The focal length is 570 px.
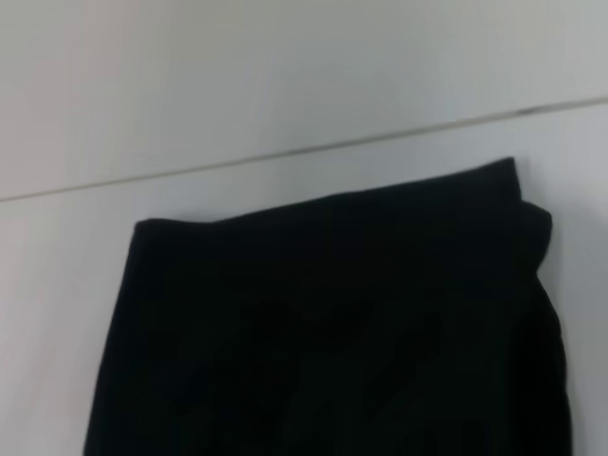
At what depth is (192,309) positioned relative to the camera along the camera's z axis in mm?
355

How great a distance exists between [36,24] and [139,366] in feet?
1.531

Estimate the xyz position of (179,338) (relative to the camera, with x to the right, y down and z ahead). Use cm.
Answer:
(-7.9, 6.6, 35.0)

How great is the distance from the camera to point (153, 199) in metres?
0.425

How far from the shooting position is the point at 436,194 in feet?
1.024

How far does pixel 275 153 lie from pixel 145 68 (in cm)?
18.9

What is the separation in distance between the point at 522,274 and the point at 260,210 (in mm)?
166

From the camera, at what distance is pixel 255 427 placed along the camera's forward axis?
305mm

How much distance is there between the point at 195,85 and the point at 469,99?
8.94 inches

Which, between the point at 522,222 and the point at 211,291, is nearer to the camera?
the point at 522,222

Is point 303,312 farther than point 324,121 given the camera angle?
No

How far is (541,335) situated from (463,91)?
5.92 inches

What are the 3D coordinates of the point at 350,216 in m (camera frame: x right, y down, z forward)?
(0.023, -0.008, 0.330)

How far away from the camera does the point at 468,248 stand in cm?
28.9

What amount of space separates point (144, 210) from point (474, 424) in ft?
0.907

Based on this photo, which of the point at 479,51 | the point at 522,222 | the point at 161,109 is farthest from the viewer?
the point at 161,109

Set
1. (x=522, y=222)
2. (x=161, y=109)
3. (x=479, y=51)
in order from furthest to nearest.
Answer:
(x=161, y=109) → (x=479, y=51) → (x=522, y=222)

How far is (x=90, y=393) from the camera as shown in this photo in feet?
1.223

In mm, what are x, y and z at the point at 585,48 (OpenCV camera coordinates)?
(148, -97, 311)

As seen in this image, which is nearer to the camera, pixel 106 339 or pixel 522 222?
pixel 522 222

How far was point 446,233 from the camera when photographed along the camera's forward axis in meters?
0.298

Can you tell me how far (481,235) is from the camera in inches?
11.37

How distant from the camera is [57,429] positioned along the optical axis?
0.373m
